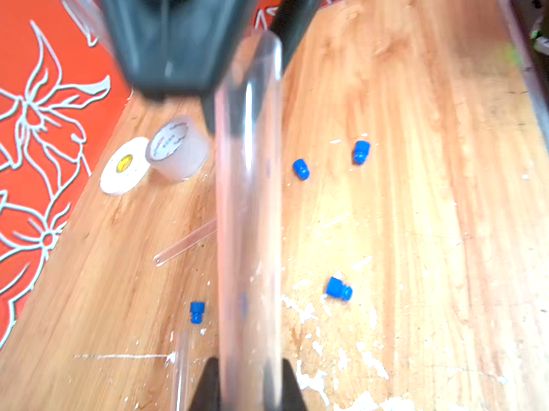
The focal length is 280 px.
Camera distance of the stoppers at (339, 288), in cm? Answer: 26 cm.
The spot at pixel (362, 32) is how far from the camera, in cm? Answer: 44 cm.
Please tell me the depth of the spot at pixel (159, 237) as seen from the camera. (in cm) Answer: 40 cm.
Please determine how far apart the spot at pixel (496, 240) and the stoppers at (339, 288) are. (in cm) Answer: 13 cm.
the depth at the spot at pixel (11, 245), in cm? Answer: 48 cm.
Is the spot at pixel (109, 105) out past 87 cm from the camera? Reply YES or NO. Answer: NO.
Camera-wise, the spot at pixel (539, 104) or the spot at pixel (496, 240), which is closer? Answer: The spot at pixel (496, 240).
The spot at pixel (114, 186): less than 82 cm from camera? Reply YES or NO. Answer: YES.
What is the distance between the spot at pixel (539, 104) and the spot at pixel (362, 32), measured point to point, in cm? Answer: 25 cm.
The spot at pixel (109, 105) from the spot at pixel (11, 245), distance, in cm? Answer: 37 cm.
